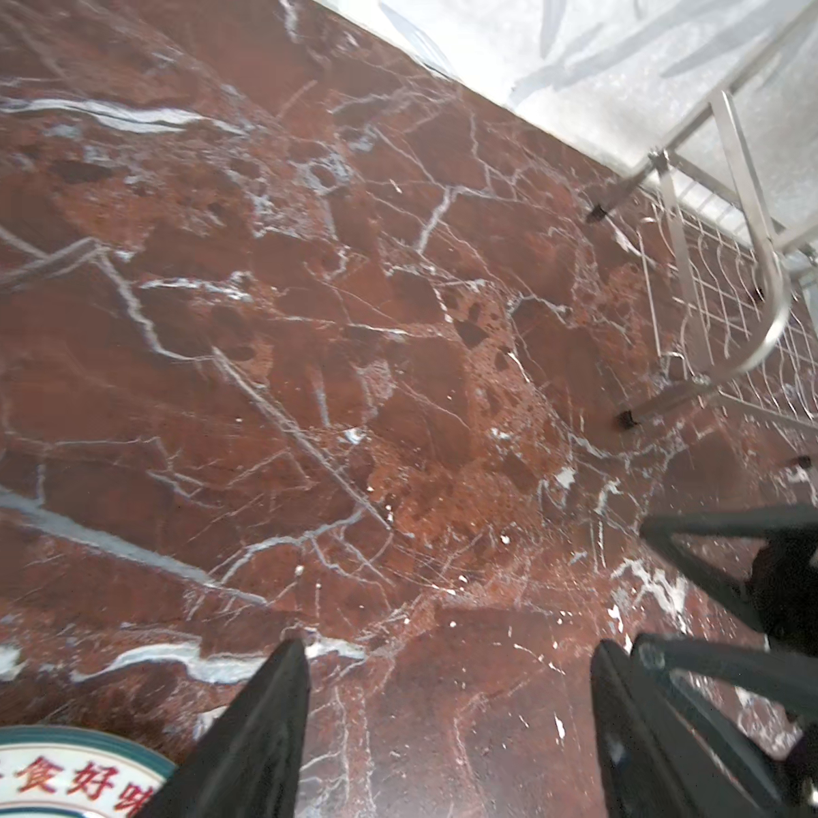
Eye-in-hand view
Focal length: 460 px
<question>How far away along the pointing direction is the plate near (10, 771) from the gripper fingertips? Measure in cm. Reply in plain English.</question>
<answer>Roughly 2.8 cm ahead of the tips.</answer>
<question>To grab the plate near (10, 771), do I steer left or right? Reply in plain English.</question>
<answer>Left, judging by the image.</answer>
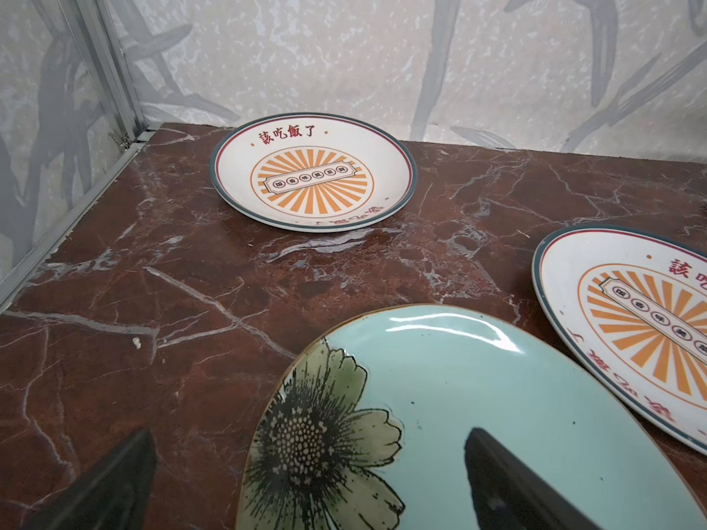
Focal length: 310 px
<question>How far away along the pointing direction is the pale green flower plate near (356, 475) from the gripper fingertips? Measure in cm. Reply in plain English.</question>
<answer>Roughly 2.6 cm ahead of the tips.</answer>
<question>To grab the pale green flower plate near (356, 475), do I steer left or right? Reply in plain English.</question>
<answer>Right, judging by the image.</answer>
